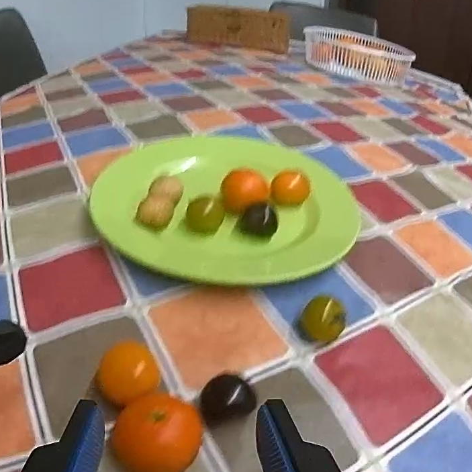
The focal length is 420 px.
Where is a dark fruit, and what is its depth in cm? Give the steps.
Location: (227, 397)
Opposite edges: (198, 401), (254, 391)
Size in the image = sqrt((254 - 198)^2 + (401 - 391)^2) = 57 px
Real size ≈ 2.8 cm
Distance = focal length * real size / size in the image = 420 * 2.8 / 57 = 20.6 cm
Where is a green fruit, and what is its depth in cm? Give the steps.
Location: (325, 315)
Opposite edges: (306, 336), (340, 302)
Size in the image = sqrt((340 - 306)^2 + (336 - 302)^2) = 48 px
Real size ≈ 2.8 cm
Distance = focal length * real size / size in the image = 420 * 2.8 / 48 = 24.5 cm
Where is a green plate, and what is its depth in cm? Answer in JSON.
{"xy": [317, 233], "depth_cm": 29.9}
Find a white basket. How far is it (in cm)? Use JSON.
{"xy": [343, 52], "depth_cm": 71.4}
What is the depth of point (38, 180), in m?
0.381
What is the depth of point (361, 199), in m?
0.362
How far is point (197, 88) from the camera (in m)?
0.591
